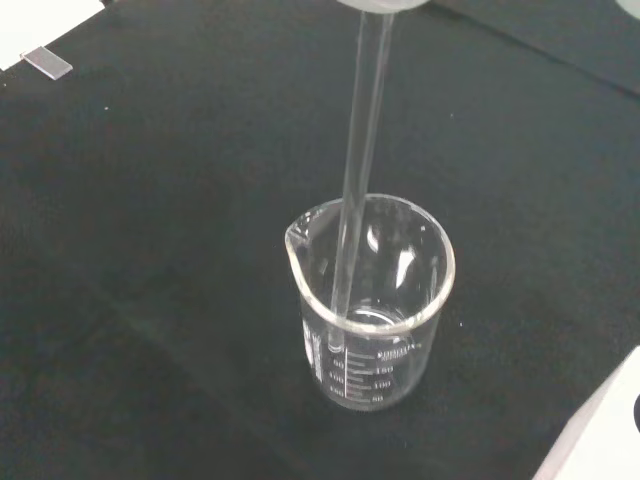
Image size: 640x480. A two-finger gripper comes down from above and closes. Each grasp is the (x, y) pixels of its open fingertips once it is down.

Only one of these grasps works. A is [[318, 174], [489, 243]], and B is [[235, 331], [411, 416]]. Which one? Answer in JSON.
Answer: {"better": "A", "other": "slips"}

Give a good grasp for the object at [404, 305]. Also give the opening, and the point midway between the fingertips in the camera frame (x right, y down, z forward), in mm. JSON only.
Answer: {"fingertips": [[323, 188], [472, 298]], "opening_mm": 86, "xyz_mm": [30, 0, 267]}

